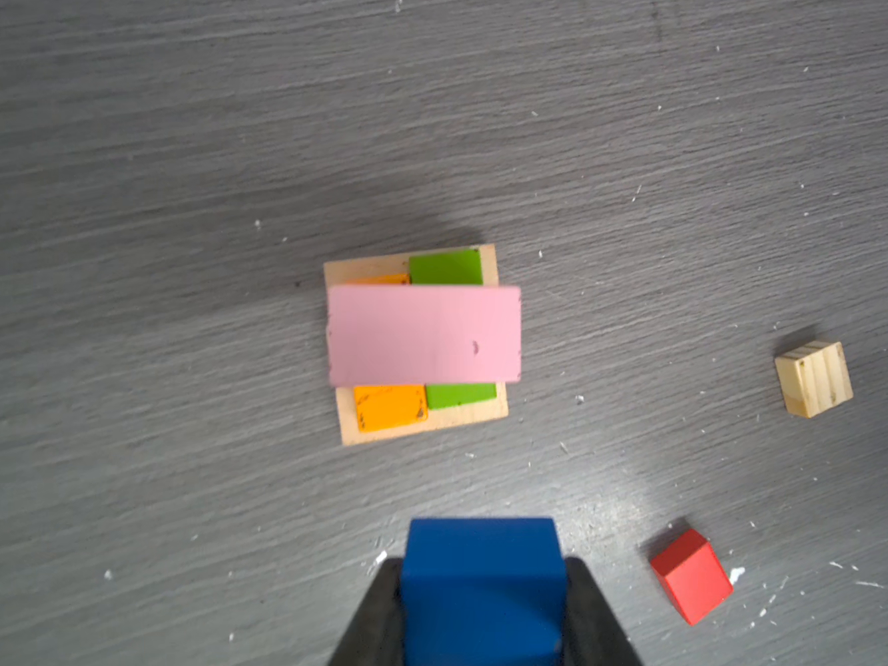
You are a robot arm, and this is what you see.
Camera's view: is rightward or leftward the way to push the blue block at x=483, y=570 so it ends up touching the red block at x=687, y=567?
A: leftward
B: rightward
B
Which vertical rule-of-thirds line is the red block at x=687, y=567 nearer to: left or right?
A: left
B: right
B
